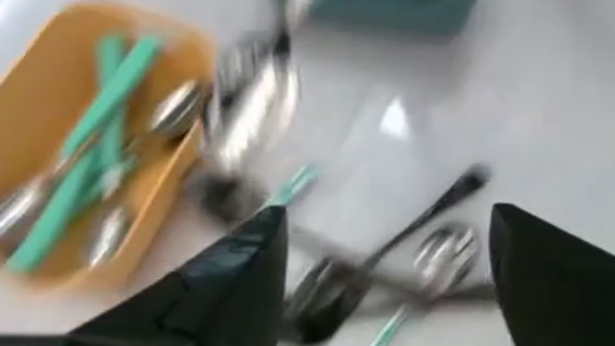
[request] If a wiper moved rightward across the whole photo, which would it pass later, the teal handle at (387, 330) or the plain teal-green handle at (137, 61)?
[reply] the teal handle
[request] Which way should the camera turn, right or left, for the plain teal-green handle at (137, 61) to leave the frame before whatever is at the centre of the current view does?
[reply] right
